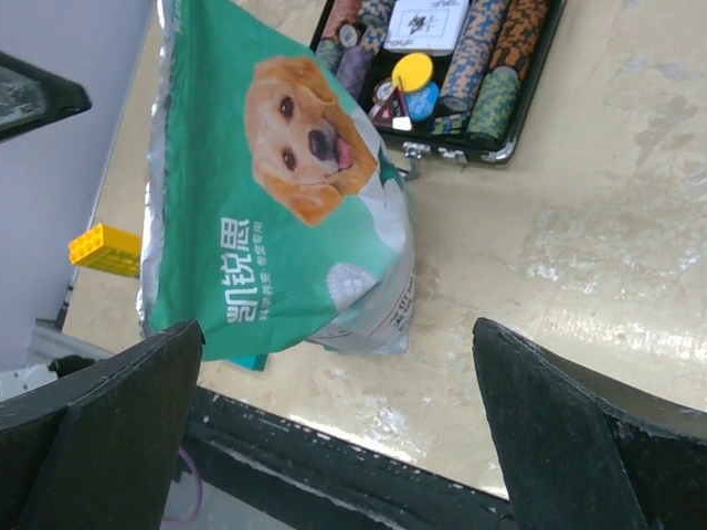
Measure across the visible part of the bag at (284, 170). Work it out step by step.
Real size ≈ 20.4 cm
Endpoints: (272, 351), (294, 42)
Apparent size = √((294 − 272)² + (351 − 42)²) = 310 px
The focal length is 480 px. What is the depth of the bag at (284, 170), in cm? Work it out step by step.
Depth = focal length × real size ÷ apparent size = 480 × 20.4 ÷ 310 = 31.6 cm
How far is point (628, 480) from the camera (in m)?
0.068
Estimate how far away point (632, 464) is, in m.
0.067
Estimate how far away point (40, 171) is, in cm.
79.9
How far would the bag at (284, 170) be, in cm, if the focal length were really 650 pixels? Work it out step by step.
Depth = focal length × real size ÷ apparent size = 650 × 20.4 ÷ 310 = 42.8 cm
